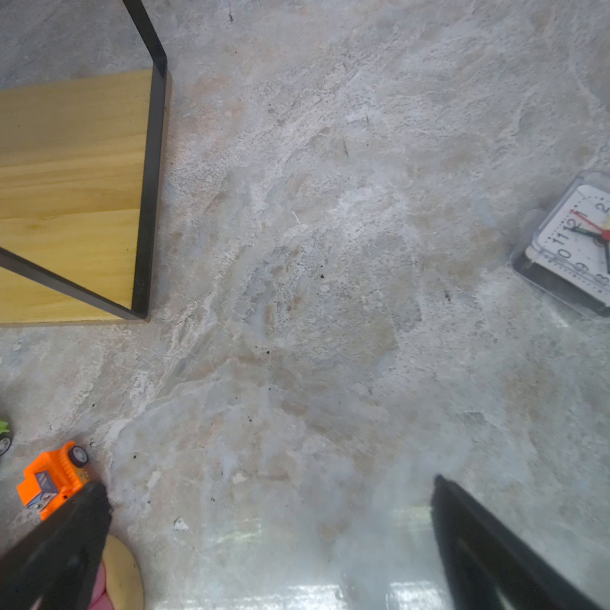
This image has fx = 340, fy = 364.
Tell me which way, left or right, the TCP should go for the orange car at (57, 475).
Left.
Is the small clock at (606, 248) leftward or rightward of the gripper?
Right.
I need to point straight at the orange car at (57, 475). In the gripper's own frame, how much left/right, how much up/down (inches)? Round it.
Left: 5 in, down: 3 in.
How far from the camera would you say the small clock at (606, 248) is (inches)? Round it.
7 in.
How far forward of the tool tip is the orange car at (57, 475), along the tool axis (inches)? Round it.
3 in.
